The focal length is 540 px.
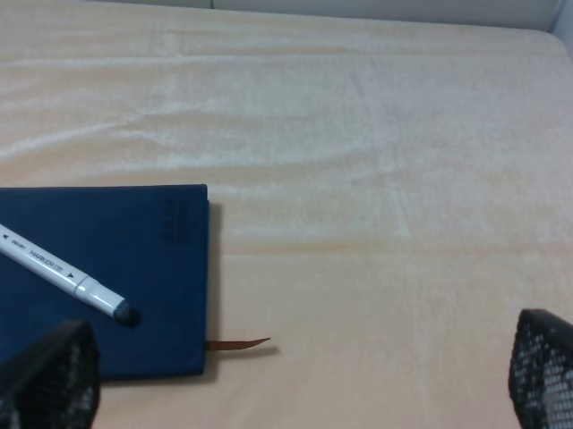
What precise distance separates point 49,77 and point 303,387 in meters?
0.394

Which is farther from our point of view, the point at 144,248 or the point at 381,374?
the point at 144,248

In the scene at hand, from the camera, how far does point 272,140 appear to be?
1.662 feet

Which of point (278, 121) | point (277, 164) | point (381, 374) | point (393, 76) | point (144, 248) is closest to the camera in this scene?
point (381, 374)

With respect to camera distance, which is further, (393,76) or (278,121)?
(393,76)

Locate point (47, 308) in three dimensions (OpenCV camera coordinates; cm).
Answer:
(-16.1, 6.3, 36.9)

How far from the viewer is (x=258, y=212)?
1.483 feet

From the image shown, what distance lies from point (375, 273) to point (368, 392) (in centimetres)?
9.4

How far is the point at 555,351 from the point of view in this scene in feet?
0.321

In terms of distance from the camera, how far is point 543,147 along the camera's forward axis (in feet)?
1.712

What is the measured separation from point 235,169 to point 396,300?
7.12 inches

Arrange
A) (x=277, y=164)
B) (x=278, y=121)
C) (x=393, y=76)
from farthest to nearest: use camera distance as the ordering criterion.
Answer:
(x=393, y=76) → (x=278, y=121) → (x=277, y=164)

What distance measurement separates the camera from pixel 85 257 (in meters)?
0.396

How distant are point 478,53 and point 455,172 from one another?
0.193m

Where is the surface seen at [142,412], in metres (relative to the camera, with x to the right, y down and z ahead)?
(-0.091, 0.124, 0.346)

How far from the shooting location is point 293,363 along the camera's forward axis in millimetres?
371

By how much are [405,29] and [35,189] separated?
43.2 centimetres

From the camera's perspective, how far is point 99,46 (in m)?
0.578

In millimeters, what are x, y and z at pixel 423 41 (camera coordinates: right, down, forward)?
(152, -196, 619)

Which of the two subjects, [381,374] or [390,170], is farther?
[390,170]

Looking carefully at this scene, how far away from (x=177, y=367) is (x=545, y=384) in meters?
0.287

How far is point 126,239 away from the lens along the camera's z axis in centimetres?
40.7

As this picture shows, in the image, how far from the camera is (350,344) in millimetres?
382
